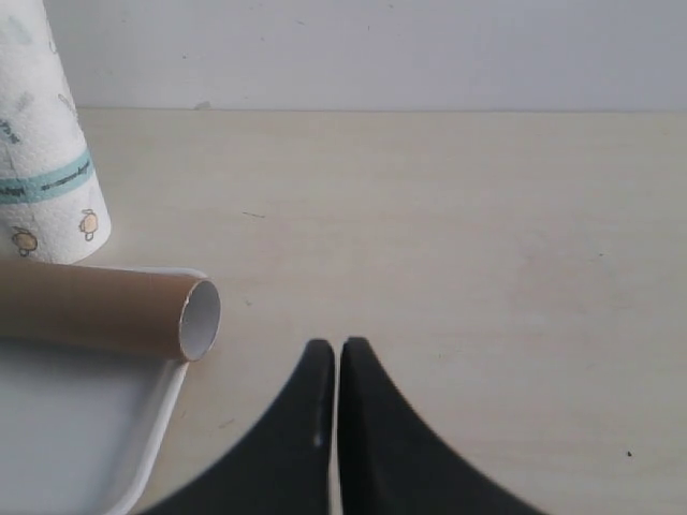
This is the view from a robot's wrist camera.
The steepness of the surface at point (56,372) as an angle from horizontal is 0°.
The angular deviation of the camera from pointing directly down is 51°.
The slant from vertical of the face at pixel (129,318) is 44°.
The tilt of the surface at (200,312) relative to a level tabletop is 78°.
